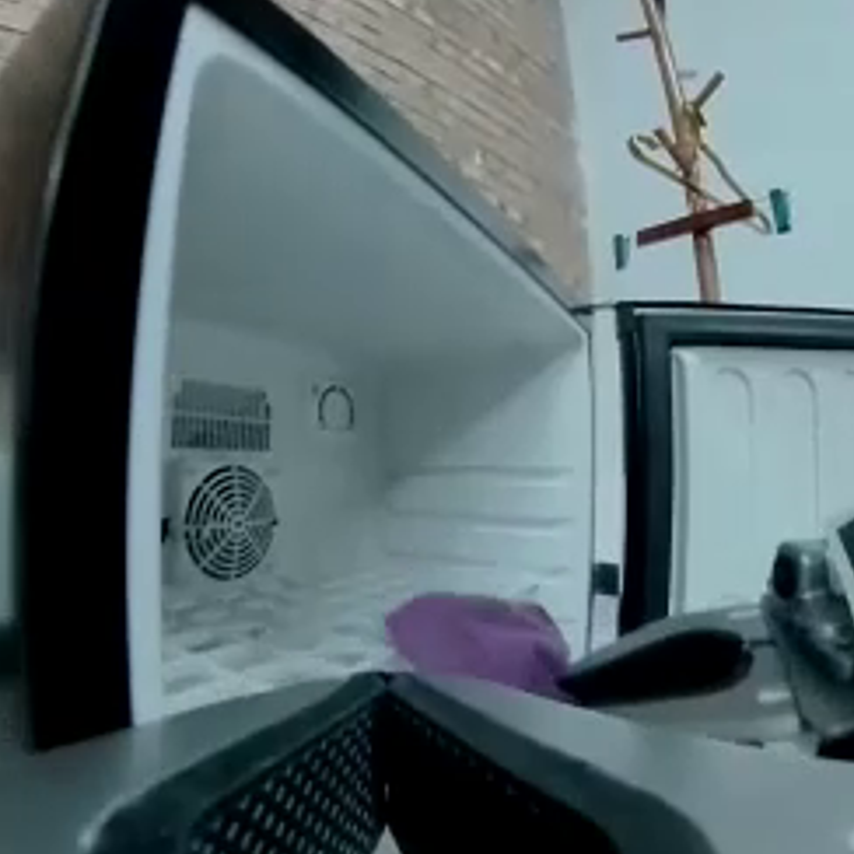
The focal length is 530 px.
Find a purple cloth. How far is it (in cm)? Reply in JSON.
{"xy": [505, 645], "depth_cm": 21.9}
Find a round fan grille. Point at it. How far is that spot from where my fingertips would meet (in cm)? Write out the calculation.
Where the fingertips would meet: pixel (422, 664), depth ≈ 11.0 cm
Round fan grille: pixel (232, 509), depth ≈ 35.8 cm
Forward = object depth - fingertip depth = 35.8 - 11.0 = 24.8 cm
Right of the fingertips ≈ -11.5 cm
Down from the fingertips ≈ 0.8 cm
Straight-line distance = √(forward² + right² + down²) = √(24.8² + (-11.5)² + 0.8²) = 27.3 cm
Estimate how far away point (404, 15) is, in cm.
110.6
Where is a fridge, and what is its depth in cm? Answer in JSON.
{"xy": [225, 383], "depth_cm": 37.4}
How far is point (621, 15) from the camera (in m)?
1.46
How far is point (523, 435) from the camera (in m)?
0.43
